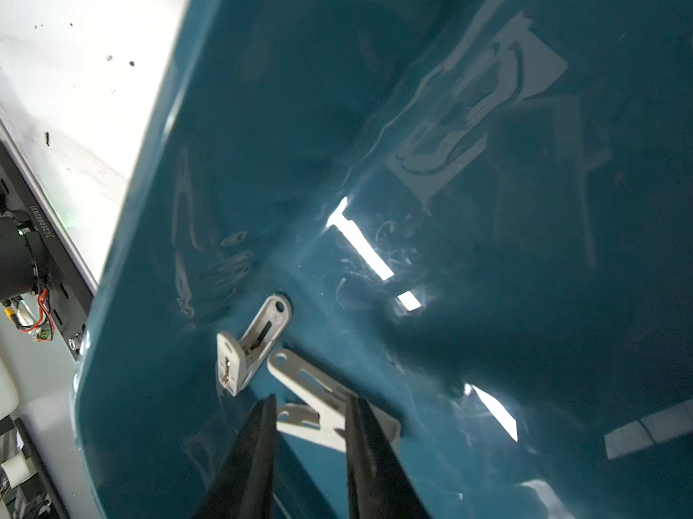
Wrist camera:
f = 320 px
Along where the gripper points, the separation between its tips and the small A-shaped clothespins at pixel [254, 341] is 3.8 centimeters.
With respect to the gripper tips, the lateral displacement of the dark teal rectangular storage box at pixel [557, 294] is 6.1 centimeters right.
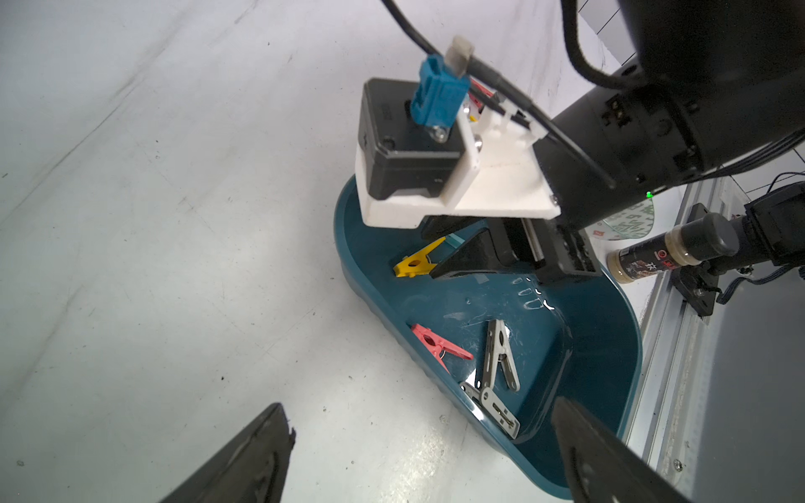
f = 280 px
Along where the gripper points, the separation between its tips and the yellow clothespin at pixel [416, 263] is 14.2 centimeters.
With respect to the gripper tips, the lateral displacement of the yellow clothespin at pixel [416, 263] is 0.5 centimeters right.
